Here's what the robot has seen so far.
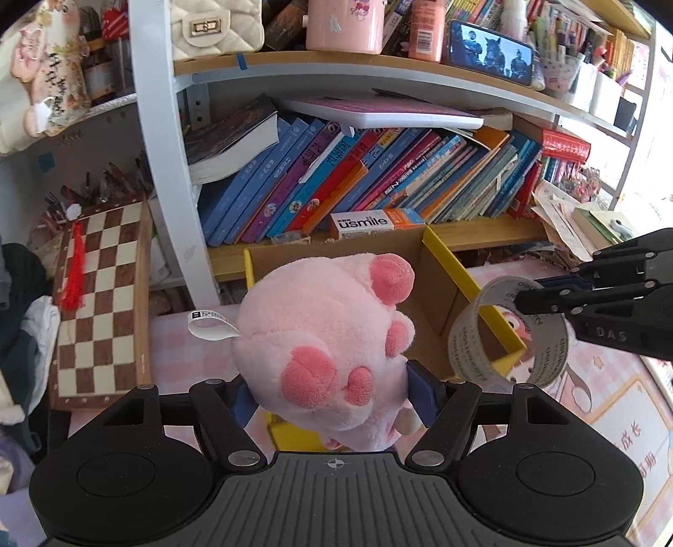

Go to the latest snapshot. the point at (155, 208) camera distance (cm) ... 39.1
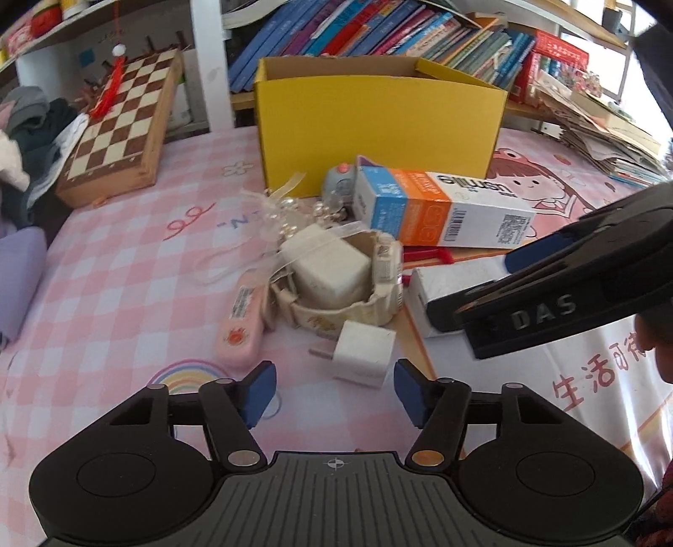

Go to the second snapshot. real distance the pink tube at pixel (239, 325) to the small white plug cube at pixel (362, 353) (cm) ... 7.1
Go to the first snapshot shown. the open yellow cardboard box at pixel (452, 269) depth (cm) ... 35.6
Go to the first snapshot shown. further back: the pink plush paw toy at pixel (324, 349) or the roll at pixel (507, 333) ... roll
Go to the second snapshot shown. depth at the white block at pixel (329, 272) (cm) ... 17.1
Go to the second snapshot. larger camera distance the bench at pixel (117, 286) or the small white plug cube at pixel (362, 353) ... bench
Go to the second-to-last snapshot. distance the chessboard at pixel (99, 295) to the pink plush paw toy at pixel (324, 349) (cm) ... 35.1
